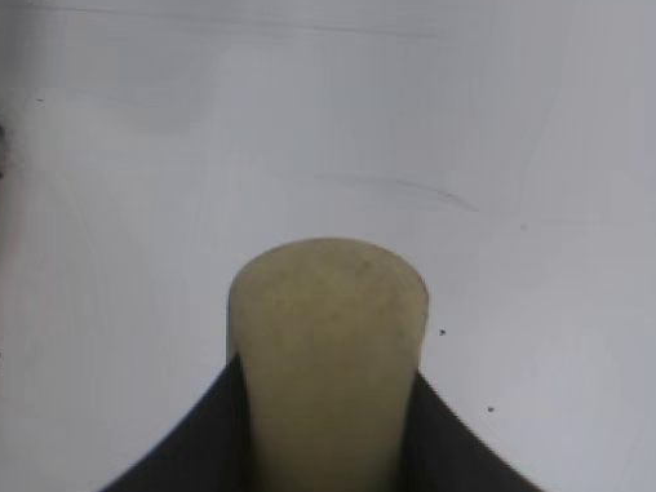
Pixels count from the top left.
Can you tell me whether pixel x=93, y=132 or pixel x=406, y=435 is closer to the camera? Use a full sentence.
Answer: Pixel x=93, y=132 and pixel x=406, y=435 differ in depth, and the closer of them is pixel x=406, y=435.
Next, the distance between pixel x=558, y=342 and pixel x=468, y=355. Use a full sentence.
Answer: Pixel x=468, y=355 lies at a distance from pixel x=558, y=342 of about 4.3 cm.
Determine the distance from pixel x=93, y=132 to pixel x=406, y=435. Use a full sentence.
Answer: A string stretched from pixel x=93, y=132 to pixel x=406, y=435 would measure 26.1 cm.
I'm checking: pixel x=559, y=39 further than 71 cm from the camera?
Answer: No.
what depth is pixel x=558, y=342 at
Use a full sentence.
Answer: The distance between the lens and pixel x=558, y=342 is 32.2 cm.
Find the depth of pixel x=240, y=142. Use a full sentence.
Answer: Looking through the camera, pixel x=240, y=142 is about 30.9 cm away.
Is pixel x=151, y=191 less than 77 cm away from where the picture was taken?
Answer: Yes.
What's the depth to pixel x=468, y=355? Use a full sentence.
Answer: Pixel x=468, y=355 lies at roughly 32.1 cm from the camera.
